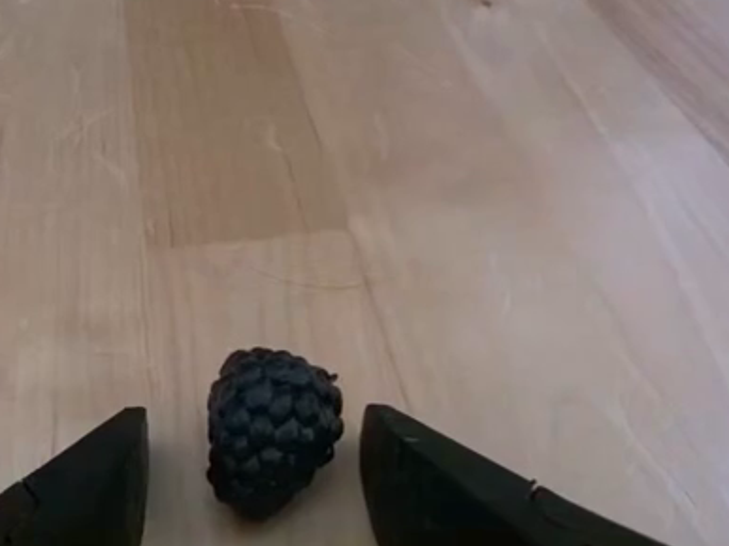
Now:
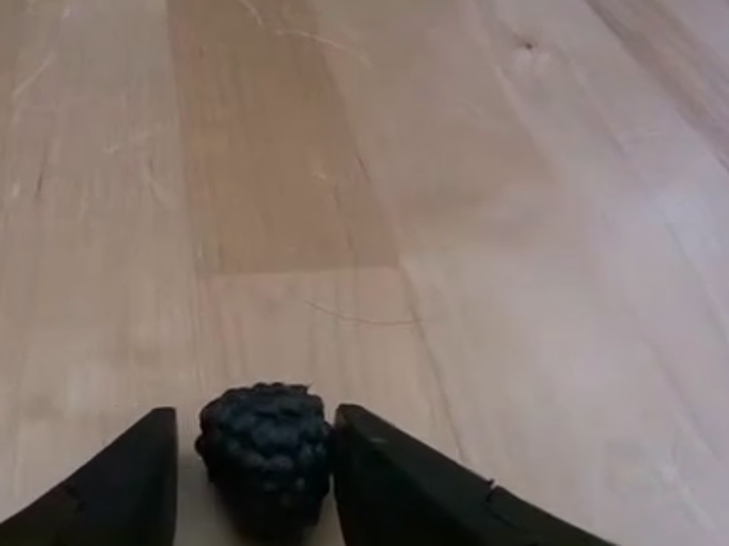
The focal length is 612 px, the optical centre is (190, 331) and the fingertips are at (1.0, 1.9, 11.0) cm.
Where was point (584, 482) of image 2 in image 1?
[529, 431]
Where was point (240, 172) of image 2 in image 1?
[192, 147]
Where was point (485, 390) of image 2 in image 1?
[432, 346]
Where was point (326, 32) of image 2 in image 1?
[281, 3]
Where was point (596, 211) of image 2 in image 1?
[551, 168]
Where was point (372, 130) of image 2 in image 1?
[325, 98]
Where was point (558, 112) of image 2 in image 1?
[515, 70]
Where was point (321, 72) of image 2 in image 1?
[276, 43]
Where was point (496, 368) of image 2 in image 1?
[444, 324]
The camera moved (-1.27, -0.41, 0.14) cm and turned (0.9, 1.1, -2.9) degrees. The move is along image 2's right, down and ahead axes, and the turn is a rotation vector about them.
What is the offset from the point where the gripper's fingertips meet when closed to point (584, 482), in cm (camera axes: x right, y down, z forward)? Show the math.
Match in image 1: (529, 431)
Lens distortion: small
With the camera's turn undone = (529, 431) rotated by (-0.9, -1.1, 2.9) degrees = (509, 456)
Parallax in x = 509 - 584 = -75 px
Pixels from centre = 509 - 190 = 319 px
Depth = (focal length * move right - pixels from centre * move ahead) / parallax = (612 * (-1.27) - 319 * 0.14) / (-75) = (-777.24 - 44.66) / (-75) = -821.9 / (-75) = 11.0 cm
Right of the camera = (x - centre x) * depth / focal length = (584 - 190) * 11.0 / 612 = 7.1 cm
Down from the camera = (y - centre y) * depth / focal length = (482 - 331) * 11.0 / 612 = 2.7 cm
Offset = (right, down, depth) - fingertips = (7.1, 2.7, 11.0) - (1.0, 1.9, 11.0) = (6.1, 0.8, 0.0) cm
Would the fingertips close on that exact spot? no
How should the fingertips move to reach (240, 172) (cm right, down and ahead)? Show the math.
Match in image 1: (192, 147)
Lens distortion: small
With the camera's turn undone = (192, 147) rotated by (-0.9, -1.1, 2.9) degrees = (189, 157)
Parallax in x = 189 - 240 = -51 px
Pixels from centre = 189 - 190 = -1 px
Depth = (focal length * move right - pixels from centre * move ahead) / parallax = (612 * (-1.27) - (-1) * 0.14) / (-51) = (-777.24 - (-0.14)) / (-51) = -777.1 / (-51) = 15.2 cm
Right of the camera = (x - centre x) * depth / focal length = (240 - 190) * 15.2 / 612 = 1.2 cm
Down from the camera = (y - centre y) * depth / focal length = (172 - 331) * 15.2 / 612 = -3.9 cm
Offset = (right, down, depth) - fingertips = (1.2, -3.9, 15.2) - (1.0, 1.9, 11.0) = (0.2, -5.8, 4.2) cm
Would the fingertips close on that exact spot? no
